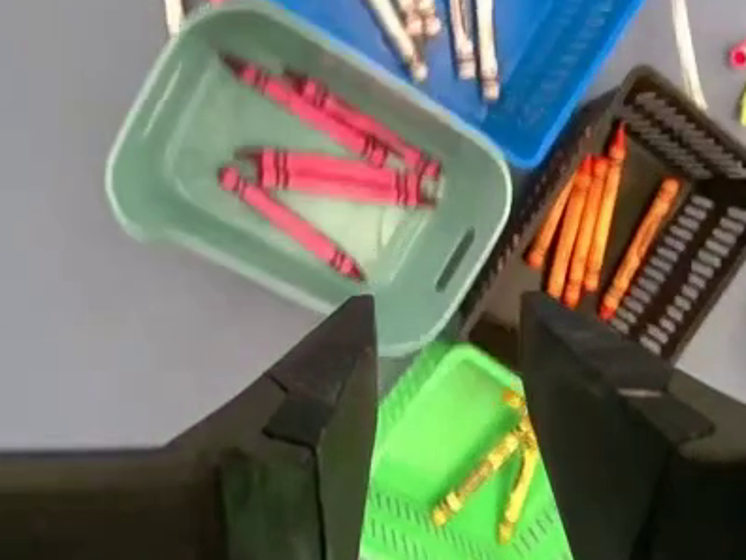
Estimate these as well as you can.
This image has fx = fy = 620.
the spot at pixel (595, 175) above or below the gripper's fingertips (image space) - above
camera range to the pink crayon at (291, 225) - 30.2 cm
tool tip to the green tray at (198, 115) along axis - 19.3 cm
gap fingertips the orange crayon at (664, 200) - 27.6 cm
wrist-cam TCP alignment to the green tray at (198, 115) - left by 10.1 cm and up by 0.3 cm
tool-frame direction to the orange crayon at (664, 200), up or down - down
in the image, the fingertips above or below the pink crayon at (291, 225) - below
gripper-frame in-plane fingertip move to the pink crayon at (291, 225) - left by 6.0 cm and down by 4.9 cm
